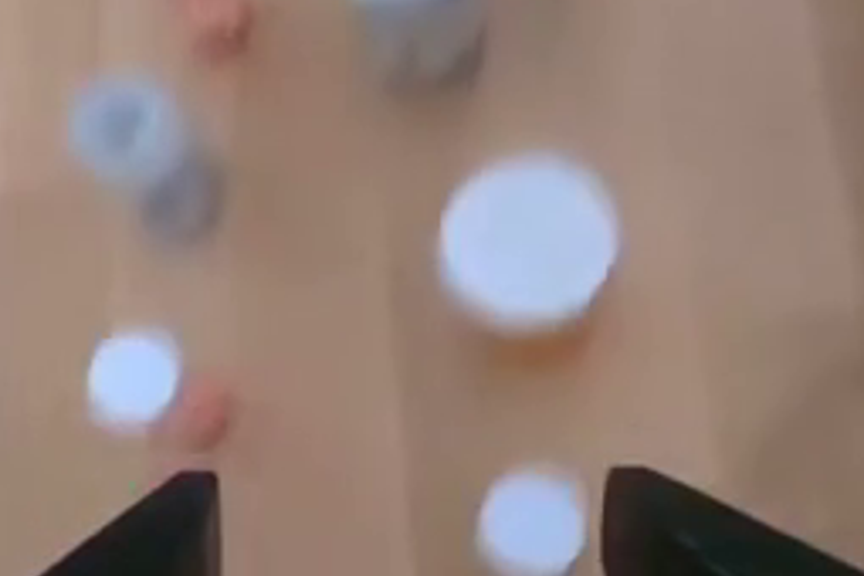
- After a horizontal flip of the image, would the white cap near <533, 218> sit on the right side of the small bottle near <133, 140>?
A) yes
B) no
- B
- Which side of the frame, right or left, would you cut away to lose the white cap near <533, 218> while keeping the small bottle near <133, 140>?
A) right
B) left
- A
